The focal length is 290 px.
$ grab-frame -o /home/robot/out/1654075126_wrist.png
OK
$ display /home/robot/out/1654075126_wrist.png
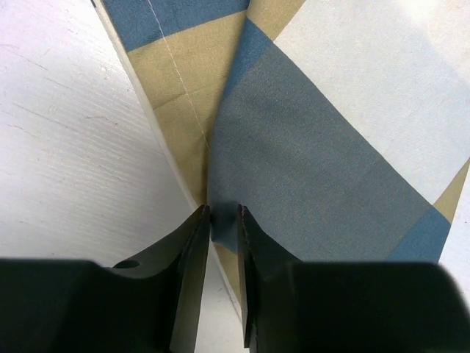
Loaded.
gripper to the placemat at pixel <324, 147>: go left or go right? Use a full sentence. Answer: To reach the placemat at pixel <324, 147>, the hand has to go right.
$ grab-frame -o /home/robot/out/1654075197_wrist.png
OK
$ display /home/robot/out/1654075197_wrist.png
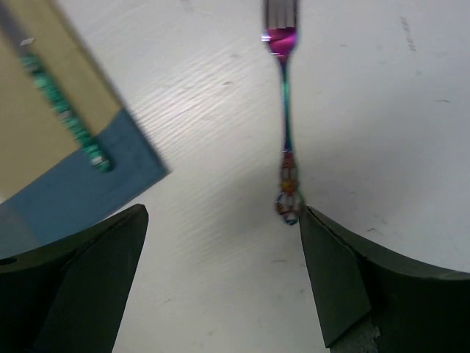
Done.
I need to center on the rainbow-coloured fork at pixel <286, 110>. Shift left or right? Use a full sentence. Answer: For alignment with the rainbow-coloured fork at pixel <286, 110>, the direction of travel is right.
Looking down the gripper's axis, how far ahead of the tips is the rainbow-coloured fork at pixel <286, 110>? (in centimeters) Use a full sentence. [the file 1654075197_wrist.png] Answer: The approach depth from the fingertips to the rainbow-coloured fork at pixel <286, 110> is about 10.9cm.
